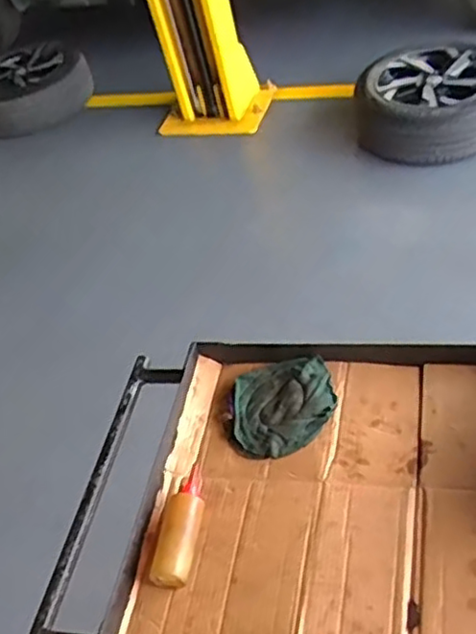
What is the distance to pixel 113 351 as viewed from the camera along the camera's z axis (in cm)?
254.9

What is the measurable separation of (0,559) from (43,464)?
0.364 meters

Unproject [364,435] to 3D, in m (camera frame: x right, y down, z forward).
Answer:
(0.161, 0.153, 0.823)

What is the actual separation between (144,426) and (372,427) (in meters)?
0.573

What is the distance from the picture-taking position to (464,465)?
2.501ft

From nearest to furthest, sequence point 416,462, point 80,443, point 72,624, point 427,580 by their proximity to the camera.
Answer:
point 427,580, point 416,462, point 72,624, point 80,443

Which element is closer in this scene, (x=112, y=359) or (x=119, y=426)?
(x=119, y=426)

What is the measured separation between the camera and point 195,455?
857mm

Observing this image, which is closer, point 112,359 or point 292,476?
point 292,476

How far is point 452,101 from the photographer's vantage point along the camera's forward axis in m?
2.727

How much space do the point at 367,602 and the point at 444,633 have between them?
85 millimetres

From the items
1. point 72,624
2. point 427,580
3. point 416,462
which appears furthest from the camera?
point 72,624

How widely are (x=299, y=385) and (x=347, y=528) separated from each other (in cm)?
21.2

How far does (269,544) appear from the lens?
0.740 metres

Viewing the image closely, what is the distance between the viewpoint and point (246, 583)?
71.2 cm

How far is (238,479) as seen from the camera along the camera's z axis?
83.0cm

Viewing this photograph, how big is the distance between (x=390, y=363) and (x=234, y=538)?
0.319 meters

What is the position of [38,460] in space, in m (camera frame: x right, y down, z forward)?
(-0.643, 0.470, 2.143)

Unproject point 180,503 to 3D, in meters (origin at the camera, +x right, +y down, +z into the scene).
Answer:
(-0.068, 0.222, 0.771)

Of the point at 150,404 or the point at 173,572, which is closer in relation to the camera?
the point at 173,572

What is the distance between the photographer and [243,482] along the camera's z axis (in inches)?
32.40

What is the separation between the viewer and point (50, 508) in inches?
76.28

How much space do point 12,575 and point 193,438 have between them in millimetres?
1138
